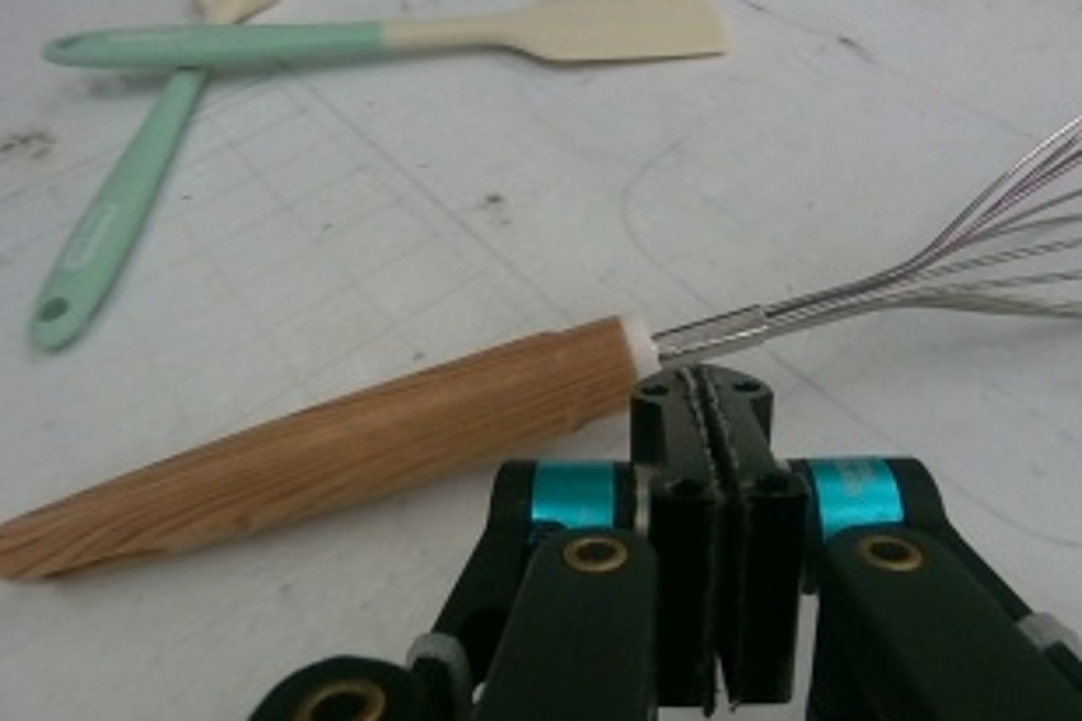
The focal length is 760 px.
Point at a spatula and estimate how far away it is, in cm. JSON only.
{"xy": [618, 26], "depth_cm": 24.1}
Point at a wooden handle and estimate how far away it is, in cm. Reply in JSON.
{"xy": [365, 446], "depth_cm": 13.8}
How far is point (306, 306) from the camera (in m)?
0.180
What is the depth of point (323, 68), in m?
0.242
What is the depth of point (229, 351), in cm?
17.3
